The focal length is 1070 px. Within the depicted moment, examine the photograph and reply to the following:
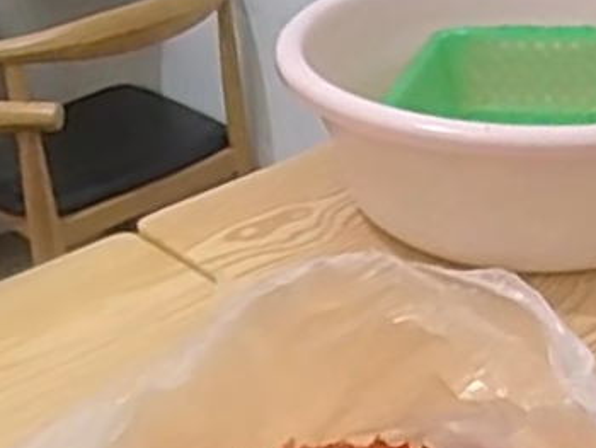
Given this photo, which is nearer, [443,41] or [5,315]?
[5,315]

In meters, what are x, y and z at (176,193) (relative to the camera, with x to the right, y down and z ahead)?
(-0.200, -0.051, 1.776)

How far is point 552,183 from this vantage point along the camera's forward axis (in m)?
0.668

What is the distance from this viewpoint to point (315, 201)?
2.624 feet

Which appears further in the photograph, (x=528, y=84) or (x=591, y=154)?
(x=528, y=84)

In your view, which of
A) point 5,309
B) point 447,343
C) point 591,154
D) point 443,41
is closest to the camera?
point 447,343

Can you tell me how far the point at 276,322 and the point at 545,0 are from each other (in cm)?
53.8

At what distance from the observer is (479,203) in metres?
0.696

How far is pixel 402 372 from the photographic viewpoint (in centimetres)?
43.4

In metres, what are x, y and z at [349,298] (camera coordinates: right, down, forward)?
(0.021, 0.030, 0.425)

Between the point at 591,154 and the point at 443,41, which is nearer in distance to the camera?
the point at 591,154

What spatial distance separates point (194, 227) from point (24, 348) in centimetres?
15.5

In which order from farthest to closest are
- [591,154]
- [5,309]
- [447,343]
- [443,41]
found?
1. [443,41]
2. [5,309]
3. [591,154]
4. [447,343]

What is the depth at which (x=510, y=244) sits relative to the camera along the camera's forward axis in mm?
695

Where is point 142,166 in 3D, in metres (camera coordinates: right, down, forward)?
(-0.361, -0.135, 2.503)

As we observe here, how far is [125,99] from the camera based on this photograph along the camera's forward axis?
2443mm

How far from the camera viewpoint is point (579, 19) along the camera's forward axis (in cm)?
86.0

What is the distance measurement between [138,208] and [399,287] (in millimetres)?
1263

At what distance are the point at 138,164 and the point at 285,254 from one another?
1.800 meters

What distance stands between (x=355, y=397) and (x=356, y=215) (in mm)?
315

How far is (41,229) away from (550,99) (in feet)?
2.113

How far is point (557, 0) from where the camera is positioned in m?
0.868

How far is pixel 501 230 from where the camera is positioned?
693mm
